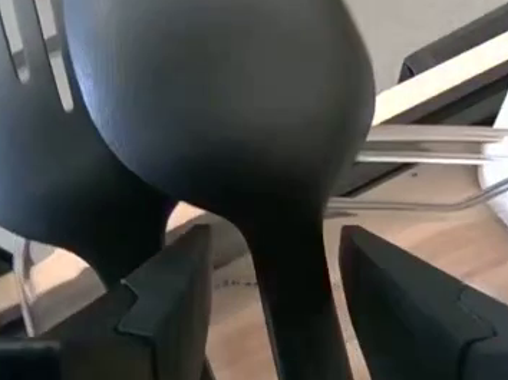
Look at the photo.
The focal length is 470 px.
Query: How far left or right of the fingertips is the black slotted spatula at <9, 116>?
Result: left 64 mm
Query: Please report the distance between the lens and the black slotted spatula at <9, 116>.
Result: approximately 110 mm
